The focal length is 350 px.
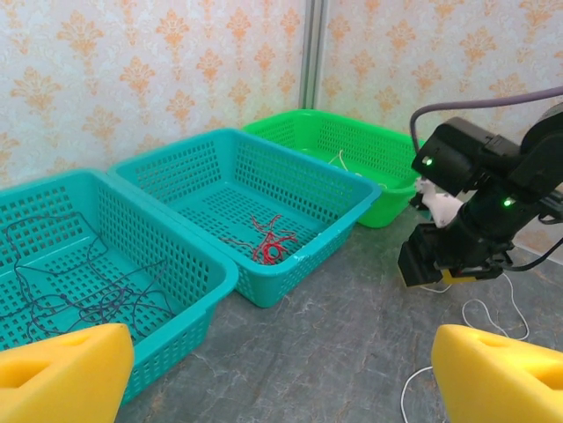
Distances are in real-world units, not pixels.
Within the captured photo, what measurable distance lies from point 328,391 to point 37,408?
34.7cm

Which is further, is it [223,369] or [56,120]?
[56,120]

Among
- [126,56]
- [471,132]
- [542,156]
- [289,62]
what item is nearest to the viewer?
[542,156]

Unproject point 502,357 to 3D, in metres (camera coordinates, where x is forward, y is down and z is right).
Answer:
(0.071, 0.030, 0.047)

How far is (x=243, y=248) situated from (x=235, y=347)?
17.4 centimetres

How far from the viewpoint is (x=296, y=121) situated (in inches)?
32.51

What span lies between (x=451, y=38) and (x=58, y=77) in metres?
0.64

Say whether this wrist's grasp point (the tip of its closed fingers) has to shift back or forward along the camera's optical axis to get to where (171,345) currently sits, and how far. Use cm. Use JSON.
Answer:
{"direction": "forward", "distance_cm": 23.6}

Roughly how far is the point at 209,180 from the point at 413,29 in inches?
18.91

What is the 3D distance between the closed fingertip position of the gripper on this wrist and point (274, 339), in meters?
0.33

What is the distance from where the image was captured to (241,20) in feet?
2.10

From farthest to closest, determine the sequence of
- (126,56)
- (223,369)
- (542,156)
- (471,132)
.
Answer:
(126,56) → (223,369) → (471,132) → (542,156)

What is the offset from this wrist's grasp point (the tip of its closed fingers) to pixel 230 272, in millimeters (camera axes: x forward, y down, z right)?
(254, 26, -48)

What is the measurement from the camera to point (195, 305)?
31.1cm

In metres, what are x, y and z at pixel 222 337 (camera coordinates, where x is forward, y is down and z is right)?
(0.406, 0.147, -0.065)

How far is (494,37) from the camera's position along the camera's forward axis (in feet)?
1.86

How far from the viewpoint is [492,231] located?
35.5cm

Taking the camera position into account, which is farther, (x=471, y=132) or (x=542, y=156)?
(x=471, y=132)

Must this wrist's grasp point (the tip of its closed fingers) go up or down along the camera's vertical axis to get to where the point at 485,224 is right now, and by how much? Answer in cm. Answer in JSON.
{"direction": "up", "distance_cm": 2.2}

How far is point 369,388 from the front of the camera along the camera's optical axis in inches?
14.27

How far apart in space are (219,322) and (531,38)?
63.1 centimetres

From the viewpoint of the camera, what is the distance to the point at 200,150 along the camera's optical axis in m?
0.64

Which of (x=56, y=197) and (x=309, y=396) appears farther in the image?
(x=56, y=197)

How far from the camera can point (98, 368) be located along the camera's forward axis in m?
0.08

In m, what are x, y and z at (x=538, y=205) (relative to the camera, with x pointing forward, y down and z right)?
(0.315, -0.006, 0.241)

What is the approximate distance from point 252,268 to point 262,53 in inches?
20.62

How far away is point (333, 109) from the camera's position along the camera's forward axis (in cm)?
83.2
